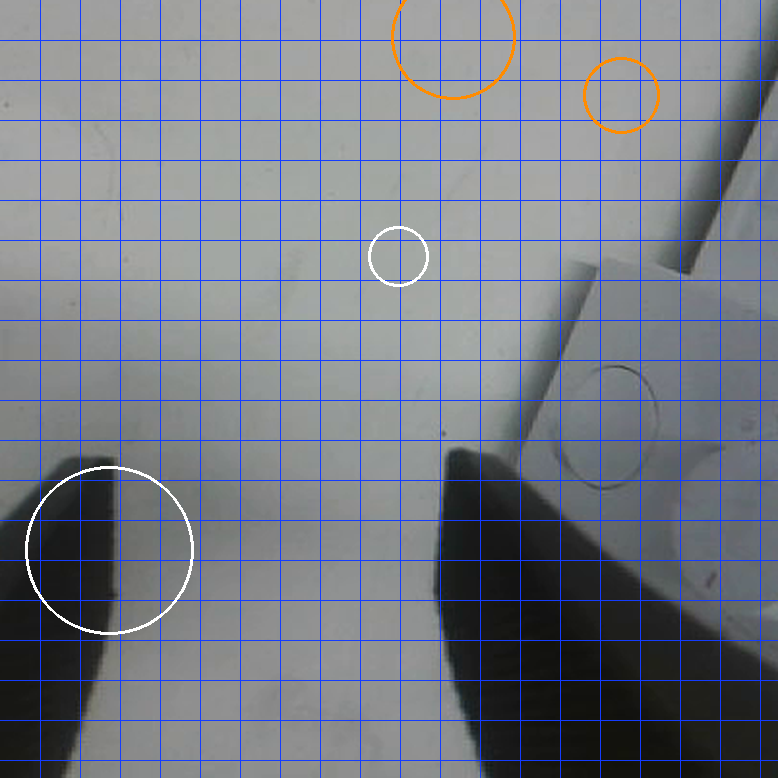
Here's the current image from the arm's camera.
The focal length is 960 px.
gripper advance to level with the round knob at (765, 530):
3.0 inches.
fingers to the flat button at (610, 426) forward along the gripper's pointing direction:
5.8 inches.
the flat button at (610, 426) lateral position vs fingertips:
4.0 inches to the right.
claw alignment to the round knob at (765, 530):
4.3 inches to the right; 2.2 inches down.
